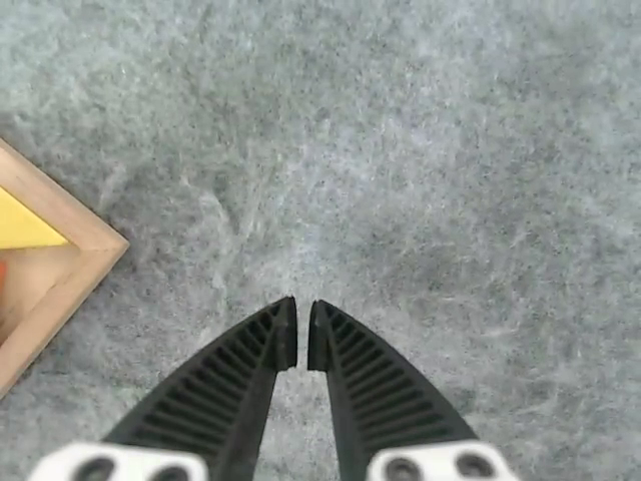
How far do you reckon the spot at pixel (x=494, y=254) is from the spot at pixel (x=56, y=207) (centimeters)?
approx. 16 cm

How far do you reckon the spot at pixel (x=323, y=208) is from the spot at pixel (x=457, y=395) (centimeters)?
approx. 9 cm

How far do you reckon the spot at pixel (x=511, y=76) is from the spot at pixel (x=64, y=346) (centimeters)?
approx. 19 cm

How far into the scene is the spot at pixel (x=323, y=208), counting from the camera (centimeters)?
approx. 17 cm

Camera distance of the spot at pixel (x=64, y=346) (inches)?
approx. 7 in

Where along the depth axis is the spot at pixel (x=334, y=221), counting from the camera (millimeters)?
approx. 170 mm

